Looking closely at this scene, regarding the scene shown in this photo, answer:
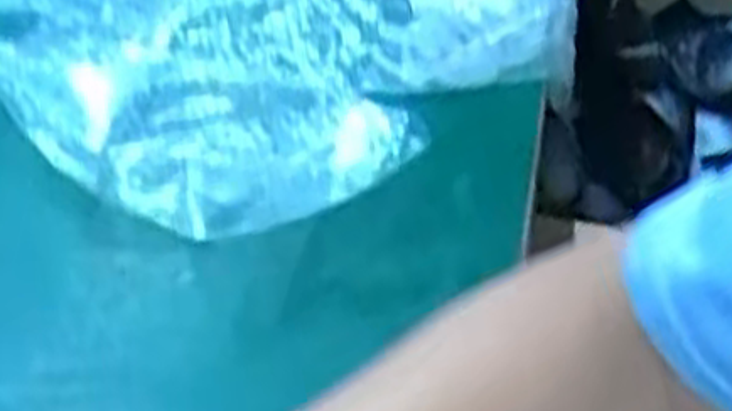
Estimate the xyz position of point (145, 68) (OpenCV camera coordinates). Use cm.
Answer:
(-10.4, -6.5, 59.0)

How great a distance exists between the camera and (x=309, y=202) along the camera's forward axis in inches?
21.62

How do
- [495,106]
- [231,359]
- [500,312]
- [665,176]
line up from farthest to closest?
[665,176]
[495,106]
[231,359]
[500,312]

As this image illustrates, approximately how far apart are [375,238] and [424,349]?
0.488ft

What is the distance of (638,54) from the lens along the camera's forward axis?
2.878 feet

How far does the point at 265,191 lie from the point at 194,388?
96mm

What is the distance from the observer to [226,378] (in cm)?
50.3

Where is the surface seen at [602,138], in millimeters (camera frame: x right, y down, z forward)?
(161, -45, 871)

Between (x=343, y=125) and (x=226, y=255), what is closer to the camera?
(x=226, y=255)

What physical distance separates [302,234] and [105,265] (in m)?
0.086

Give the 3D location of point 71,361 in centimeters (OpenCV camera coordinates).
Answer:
(-11.8, 6.2, 49.6)

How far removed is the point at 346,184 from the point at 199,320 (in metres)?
0.092

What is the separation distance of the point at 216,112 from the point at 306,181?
0.200 ft

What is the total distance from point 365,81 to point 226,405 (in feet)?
0.690

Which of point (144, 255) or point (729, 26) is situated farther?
point (729, 26)

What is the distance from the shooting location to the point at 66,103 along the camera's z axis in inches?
23.40

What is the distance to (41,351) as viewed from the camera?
0.495 metres

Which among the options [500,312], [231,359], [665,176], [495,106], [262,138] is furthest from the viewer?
[665,176]

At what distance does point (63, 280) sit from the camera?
1.701ft

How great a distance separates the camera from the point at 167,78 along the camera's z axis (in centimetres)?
59.6

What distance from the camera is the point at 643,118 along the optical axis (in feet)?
2.984

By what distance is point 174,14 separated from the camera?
665mm

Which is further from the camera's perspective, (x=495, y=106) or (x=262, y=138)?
(x=495, y=106)
